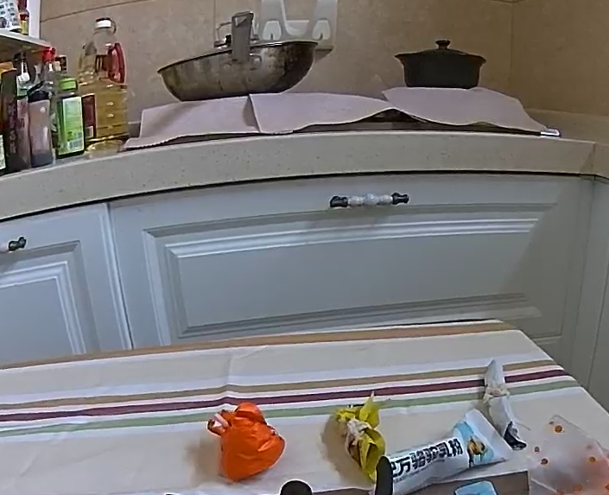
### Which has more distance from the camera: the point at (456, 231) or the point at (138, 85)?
The point at (138, 85).

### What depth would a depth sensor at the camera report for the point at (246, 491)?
30.5 centimeters.

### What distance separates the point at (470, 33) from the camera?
130.4 centimeters.

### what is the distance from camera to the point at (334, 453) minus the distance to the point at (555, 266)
-54.4 centimeters.

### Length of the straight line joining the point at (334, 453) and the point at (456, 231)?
57.9 centimeters.

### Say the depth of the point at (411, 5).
127.1 centimeters.

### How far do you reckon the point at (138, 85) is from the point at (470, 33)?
86.0 centimeters.

